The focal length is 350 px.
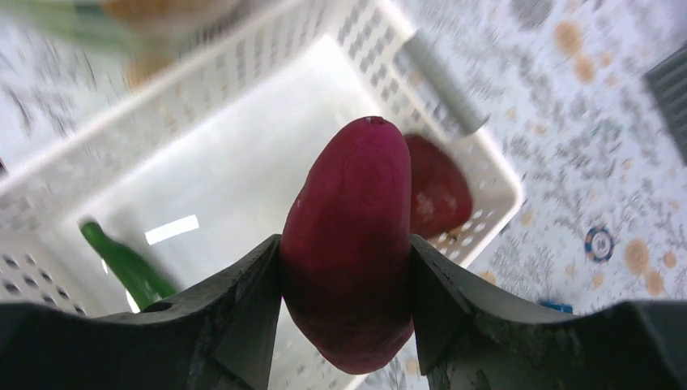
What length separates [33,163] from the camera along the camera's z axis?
6.72 inches

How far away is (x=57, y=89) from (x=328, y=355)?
0.880 ft

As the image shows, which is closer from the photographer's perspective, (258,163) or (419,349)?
(419,349)

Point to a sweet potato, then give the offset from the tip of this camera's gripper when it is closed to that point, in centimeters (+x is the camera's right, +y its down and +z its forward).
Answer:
(357, 244), offset (0.4, -0.5, -4.2)

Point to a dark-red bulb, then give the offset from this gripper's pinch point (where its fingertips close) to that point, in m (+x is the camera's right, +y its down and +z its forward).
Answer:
(437,195), offset (0.065, -0.021, 0.100)

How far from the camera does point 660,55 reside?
437mm

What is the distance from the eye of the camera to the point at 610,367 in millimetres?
37

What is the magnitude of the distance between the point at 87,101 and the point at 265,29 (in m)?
0.15

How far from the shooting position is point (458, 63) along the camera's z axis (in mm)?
348

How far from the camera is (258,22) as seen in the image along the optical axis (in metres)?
0.21

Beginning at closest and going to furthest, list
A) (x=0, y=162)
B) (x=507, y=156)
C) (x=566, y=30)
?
1. (x=0, y=162)
2. (x=507, y=156)
3. (x=566, y=30)

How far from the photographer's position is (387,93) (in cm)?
29.7

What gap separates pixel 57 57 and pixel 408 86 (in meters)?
0.26

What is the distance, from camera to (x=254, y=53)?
23.6 cm

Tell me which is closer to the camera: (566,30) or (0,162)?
(0,162)

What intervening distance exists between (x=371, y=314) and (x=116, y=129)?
177 millimetres

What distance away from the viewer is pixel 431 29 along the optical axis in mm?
342

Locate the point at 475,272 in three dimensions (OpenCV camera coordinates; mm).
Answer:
(124, 71, 337)

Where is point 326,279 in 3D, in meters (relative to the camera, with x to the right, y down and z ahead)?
(-0.006, 0.026, 0.112)
